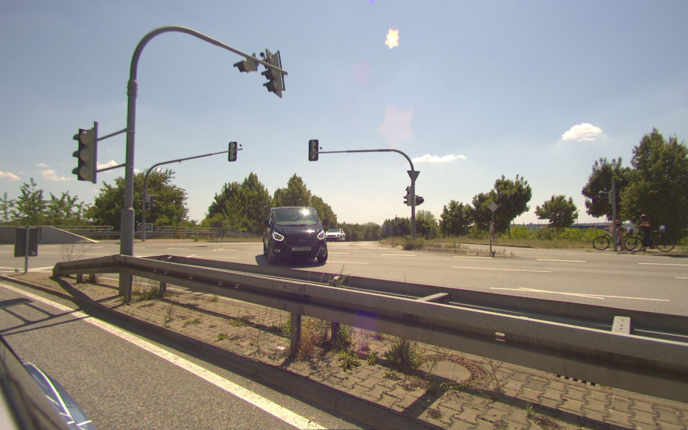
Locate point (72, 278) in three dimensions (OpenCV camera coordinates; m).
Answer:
(-6.43, 1.53, 8.63)

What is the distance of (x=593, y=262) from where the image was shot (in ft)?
39.6

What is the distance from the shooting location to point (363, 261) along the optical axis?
41.7 feet

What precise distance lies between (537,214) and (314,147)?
128 feet

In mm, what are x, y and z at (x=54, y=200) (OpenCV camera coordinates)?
(-24511, -1088, 30838)

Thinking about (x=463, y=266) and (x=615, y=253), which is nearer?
(x=463, y=266)

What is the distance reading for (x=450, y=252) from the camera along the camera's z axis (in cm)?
1572

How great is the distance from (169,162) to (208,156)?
11.0ft

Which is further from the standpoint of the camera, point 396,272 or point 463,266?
point 463,266

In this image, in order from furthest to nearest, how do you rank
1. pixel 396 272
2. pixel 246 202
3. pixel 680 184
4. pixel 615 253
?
1. pixel 246 202
2. pixel 680 184
3. pixel 615 253
4. pixel 396 272

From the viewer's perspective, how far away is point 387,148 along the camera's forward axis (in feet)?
69.0

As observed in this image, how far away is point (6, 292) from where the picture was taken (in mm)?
7396

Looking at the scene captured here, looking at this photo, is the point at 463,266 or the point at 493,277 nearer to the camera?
the point at 493,277

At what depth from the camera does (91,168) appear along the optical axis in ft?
25.8

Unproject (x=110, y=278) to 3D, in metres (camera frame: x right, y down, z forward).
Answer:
(-5.80, 1.61, 9.09)

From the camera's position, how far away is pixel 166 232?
3138cm

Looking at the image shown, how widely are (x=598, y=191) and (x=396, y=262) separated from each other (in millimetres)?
32106

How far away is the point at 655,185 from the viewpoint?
24.6 m

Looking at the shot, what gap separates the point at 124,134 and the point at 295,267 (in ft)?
19.7

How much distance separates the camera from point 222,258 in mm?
14225

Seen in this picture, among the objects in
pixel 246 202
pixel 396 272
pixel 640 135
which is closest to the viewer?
pixel 396 272

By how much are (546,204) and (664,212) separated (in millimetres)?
24829

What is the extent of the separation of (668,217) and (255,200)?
39289 millimetres
